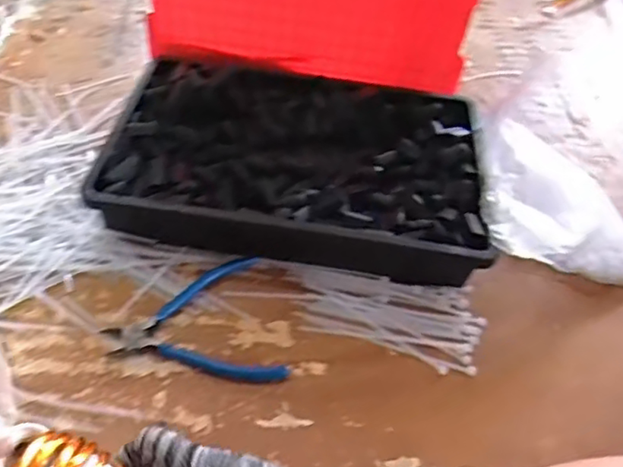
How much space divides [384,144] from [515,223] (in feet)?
0.58

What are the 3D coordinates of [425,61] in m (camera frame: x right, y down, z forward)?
(0.134, -0.204, 0.706)

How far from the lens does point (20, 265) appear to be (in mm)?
514

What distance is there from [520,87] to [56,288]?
635 millimetres

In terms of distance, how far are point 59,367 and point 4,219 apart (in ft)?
0.55

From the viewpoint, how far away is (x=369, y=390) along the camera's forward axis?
0.48 metres

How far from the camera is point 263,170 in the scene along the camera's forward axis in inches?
23.36

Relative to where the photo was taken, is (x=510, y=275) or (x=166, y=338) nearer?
(x=166, y=338)

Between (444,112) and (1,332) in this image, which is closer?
(1,332)

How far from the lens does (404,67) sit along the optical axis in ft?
2.34

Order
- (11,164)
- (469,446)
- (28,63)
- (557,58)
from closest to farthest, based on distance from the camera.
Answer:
1. (469,446)
2. (11,164)
3. (28,63)
4. (557,58)

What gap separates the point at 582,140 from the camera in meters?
0.76

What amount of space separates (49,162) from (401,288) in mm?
384

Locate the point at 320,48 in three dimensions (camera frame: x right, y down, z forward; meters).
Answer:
(0.011, -0.222, 0.711)

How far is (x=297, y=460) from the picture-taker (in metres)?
0.44

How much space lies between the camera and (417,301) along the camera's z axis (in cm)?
54.2

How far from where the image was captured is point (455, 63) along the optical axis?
28.12 inches

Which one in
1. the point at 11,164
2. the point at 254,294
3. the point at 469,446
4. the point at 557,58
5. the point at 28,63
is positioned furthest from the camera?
the point at 557,58

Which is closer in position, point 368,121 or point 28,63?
point 368,121

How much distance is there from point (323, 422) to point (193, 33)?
0.48m

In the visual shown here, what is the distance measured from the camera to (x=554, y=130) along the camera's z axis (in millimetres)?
773

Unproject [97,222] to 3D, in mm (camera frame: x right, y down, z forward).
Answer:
(-204, -10, 554)

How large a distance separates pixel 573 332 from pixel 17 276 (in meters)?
0.50
